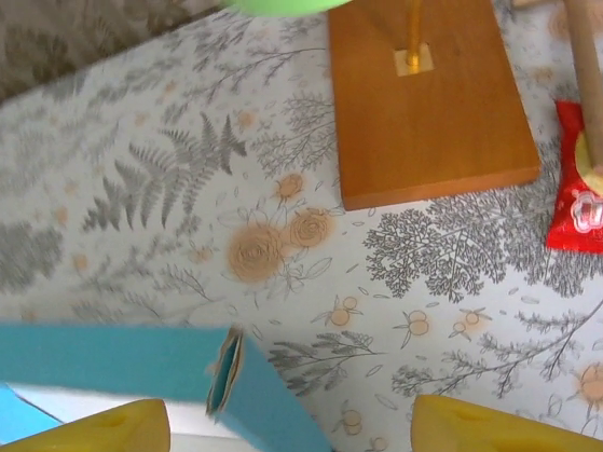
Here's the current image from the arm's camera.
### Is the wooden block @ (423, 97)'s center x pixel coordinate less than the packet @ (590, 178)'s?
yes

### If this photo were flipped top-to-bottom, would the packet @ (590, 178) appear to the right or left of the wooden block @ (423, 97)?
right

